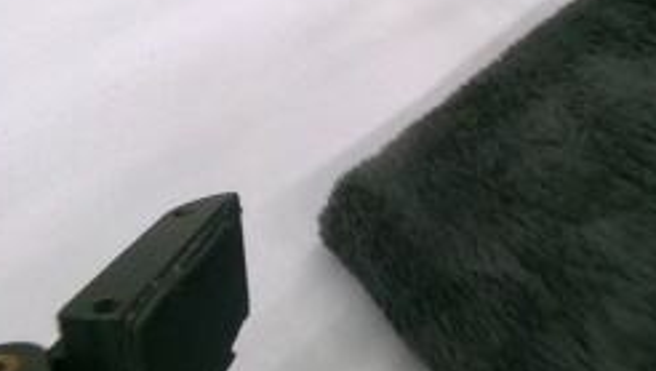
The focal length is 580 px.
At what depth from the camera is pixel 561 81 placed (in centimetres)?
17.5

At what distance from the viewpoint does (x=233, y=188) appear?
180 millimetres

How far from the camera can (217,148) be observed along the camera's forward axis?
186mm

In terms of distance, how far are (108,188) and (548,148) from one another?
0.13 meters

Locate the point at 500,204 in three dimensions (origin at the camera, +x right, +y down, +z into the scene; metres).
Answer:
(0.047, 0.005, 0.152)

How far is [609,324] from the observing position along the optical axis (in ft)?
0.45

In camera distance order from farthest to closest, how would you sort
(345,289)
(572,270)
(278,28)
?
(278,28), (345,289), (572,270)

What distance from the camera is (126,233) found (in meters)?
0.17

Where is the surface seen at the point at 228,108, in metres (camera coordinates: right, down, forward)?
(-0.032, -0.025, 0.194)

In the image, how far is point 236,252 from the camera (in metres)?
0.10

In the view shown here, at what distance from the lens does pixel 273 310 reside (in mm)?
161

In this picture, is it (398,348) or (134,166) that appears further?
(134,166)

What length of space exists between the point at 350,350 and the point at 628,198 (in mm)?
87

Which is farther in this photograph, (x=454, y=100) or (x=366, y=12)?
(x=366, y=12)

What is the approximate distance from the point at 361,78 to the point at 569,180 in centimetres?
7.9

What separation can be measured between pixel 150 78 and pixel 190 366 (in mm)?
140

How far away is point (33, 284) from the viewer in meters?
0.17

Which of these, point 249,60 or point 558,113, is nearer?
point 558,113

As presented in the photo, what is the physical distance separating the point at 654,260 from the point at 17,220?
17.7 cm

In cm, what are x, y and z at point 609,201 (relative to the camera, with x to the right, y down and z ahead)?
(7.8, 0.4, 15.1)

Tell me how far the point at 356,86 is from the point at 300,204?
0.05 metres

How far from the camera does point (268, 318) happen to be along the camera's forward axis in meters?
0.16

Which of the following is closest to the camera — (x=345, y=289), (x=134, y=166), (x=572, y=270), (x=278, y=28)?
(x=572, y=270)
